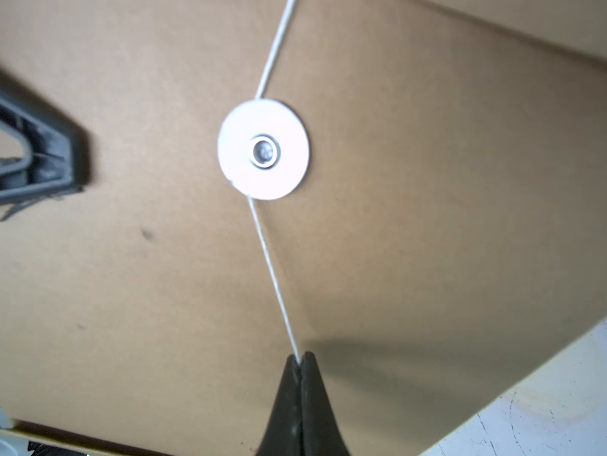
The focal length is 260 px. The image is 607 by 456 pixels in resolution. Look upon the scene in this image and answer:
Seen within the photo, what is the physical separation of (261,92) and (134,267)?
0.07m

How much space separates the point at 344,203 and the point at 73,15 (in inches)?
3.19

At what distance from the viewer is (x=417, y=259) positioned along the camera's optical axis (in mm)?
82

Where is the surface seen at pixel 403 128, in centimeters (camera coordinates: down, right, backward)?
(-2.3, 2.5, -6.5)

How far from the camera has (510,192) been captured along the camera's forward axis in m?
0.07

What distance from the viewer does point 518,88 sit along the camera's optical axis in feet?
0.20

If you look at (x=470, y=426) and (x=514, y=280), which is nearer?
(x=514, y=280)

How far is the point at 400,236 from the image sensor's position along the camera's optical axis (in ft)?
0.26

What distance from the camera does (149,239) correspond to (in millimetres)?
84

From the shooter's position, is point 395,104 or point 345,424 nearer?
point 395,104

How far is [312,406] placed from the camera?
0.07m

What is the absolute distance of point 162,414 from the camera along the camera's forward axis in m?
0.14

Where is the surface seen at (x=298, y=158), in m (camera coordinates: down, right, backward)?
(-0.017, -0.001, -0.068)

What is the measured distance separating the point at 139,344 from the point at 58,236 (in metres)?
0.05

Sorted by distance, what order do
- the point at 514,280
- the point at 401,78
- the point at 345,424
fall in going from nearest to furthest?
the point at 401,78 → the point at 514,280 → the point at 345,424

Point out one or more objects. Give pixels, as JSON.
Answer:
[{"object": "thin white string", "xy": [271, 268]}]

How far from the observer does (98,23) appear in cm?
5.9

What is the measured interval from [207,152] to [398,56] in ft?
0.17
